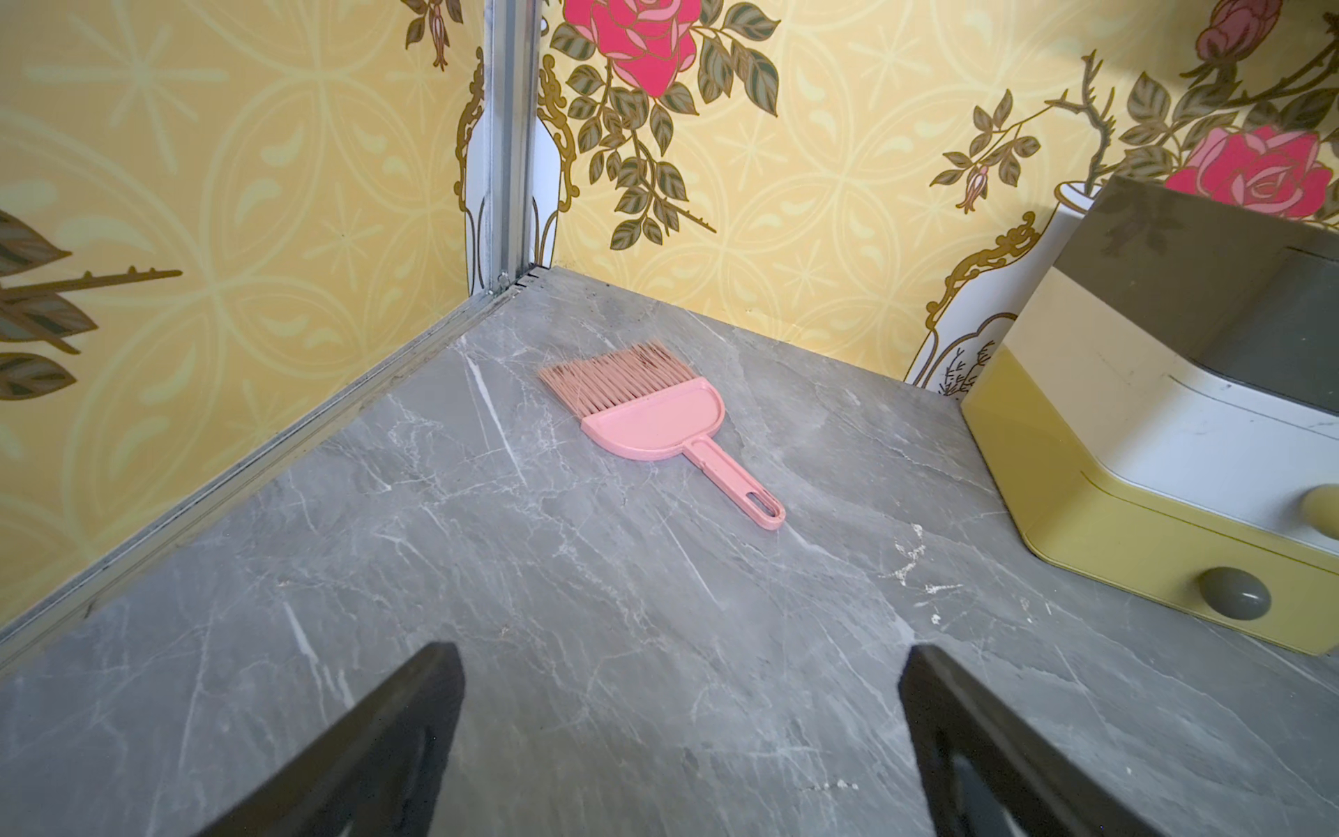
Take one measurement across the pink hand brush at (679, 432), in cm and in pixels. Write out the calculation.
Actual size ≈ 19.4 cm
Edges: (584, 361), (784, 512)
Apparent size = √((784 - 584)² + (512 - 361)²) = 251 px
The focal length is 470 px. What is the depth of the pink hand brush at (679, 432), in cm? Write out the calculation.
Distance = focal length × actual size / apparent size = 470 × 19.4 / 251 = 36.3 cm
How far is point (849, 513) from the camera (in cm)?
32.9
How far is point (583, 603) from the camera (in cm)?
23.2
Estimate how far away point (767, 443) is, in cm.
37.1
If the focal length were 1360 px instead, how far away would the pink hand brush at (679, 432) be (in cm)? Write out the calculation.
Distance = focal length × actual size / apparent size = 1360 × 19.4 / 251 = 105.1 cm
